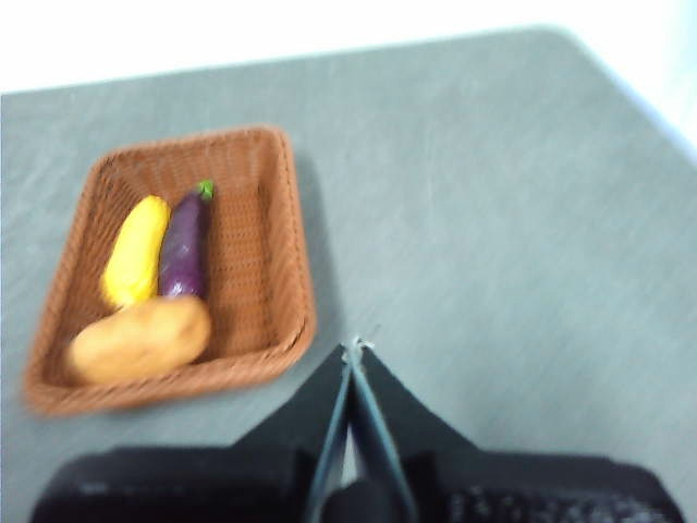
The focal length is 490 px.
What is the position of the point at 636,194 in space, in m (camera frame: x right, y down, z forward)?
(0.280, -0.066, 0.496)

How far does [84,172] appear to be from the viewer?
0.568 meters

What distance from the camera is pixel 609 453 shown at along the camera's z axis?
1.078 feet

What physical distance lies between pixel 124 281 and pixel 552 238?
0.374 m

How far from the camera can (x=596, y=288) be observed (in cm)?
42.0

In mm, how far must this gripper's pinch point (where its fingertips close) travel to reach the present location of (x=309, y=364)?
260

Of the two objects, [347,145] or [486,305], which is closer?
[486,305]

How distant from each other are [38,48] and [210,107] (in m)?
0.269

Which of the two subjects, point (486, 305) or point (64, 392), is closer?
point (64, 392)

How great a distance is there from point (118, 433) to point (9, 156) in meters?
0.432

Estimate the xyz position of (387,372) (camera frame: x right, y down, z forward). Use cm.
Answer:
(0.7, 2.5, 11.0)

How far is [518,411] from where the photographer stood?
352 mm

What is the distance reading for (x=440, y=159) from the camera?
555mm

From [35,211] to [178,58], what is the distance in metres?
0.323

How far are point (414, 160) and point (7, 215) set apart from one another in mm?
444

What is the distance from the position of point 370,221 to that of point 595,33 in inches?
21.27

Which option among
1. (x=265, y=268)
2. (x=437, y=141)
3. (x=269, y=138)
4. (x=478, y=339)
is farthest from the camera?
(x=437, y=141)

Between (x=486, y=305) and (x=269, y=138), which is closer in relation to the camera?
(x=486, y=305)

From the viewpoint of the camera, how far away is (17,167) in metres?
0.583

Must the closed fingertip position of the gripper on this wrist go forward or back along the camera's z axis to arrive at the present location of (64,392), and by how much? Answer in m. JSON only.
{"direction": "forward", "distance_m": 0.171}

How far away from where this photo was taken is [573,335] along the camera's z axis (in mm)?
392

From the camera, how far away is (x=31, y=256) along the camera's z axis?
1.575 feet

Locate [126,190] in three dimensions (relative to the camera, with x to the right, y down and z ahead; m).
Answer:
(-0.227, -0.069, 0.486)

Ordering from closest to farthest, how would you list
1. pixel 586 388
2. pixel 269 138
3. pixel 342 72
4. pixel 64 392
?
1. pixel 64 392
2. pixel 586 388
3. pixel 269 138
4. pixel 342 72

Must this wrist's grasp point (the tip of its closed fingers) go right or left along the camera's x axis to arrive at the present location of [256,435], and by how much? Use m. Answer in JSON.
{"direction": "left", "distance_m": 0.017}

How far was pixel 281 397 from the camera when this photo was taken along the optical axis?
1.209ft

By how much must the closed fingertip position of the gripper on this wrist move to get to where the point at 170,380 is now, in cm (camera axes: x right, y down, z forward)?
(-11.7, 5.0, 17.7)
